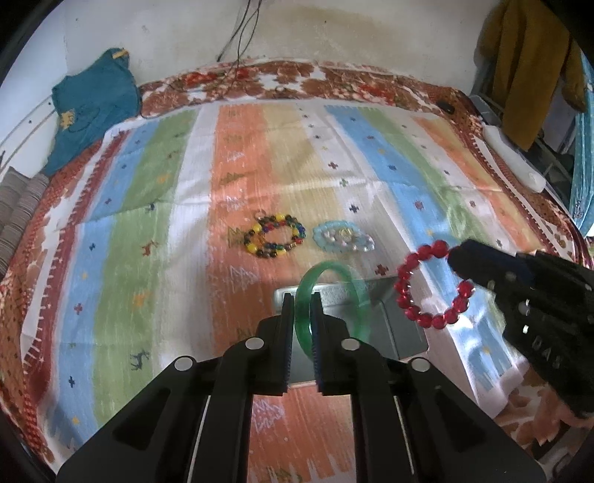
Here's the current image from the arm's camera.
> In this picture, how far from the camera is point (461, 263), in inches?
It's about 4.6 inches away.
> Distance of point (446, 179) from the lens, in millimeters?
Roughly 462 millimeters from the viewpoint.
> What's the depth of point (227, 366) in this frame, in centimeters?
About 6.0 centimeters from the camera.
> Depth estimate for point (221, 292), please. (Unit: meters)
Looks like 0.259 meters.
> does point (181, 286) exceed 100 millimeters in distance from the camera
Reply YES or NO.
YES
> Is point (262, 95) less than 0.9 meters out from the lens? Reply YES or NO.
YES
